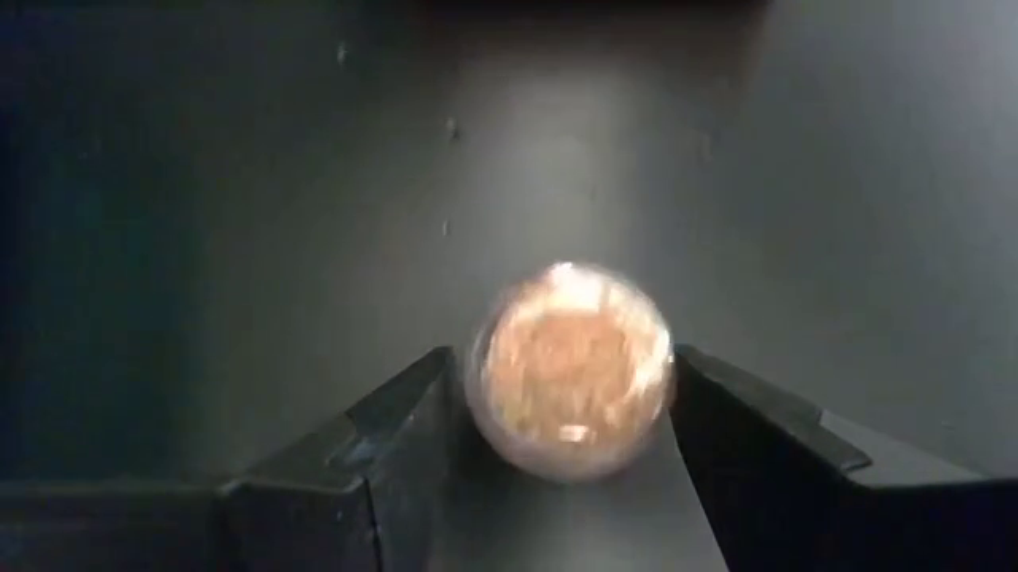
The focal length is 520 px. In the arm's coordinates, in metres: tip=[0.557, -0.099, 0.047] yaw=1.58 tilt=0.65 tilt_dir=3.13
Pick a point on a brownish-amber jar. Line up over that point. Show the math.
Brownish-amber jar: at (570, 369)
Where the gripper would land: (558, 372)
Offset right in the image ≈ 0.001 m
Offset up in the image ≈ 0.000 m
Image right, in the arm's axes = (cos(yaw), sin(yaw)) = (cos(1.58), sin(1.58)) = (-0.009, 1.000)
Image up, in the arm's axes = (-sin(yaw), cos(yaw)) = (-1.000, -0.009)
Move = offset right * image right + offset up * image up = 0.001 * (-0.009, 1.000) + 0.000 * (-1.000, -0.009) = (0.000, 0.001) m
Target = tip + move = (0.557, -0.099) + (0.000, 0.001) = (0.557, -0.098) m
Length of the move = sqrt(0.000^2 + 0.001^2) = 0.001 m
Lined up already (within 0.02 m)? 0.001 < 0.02, so yes
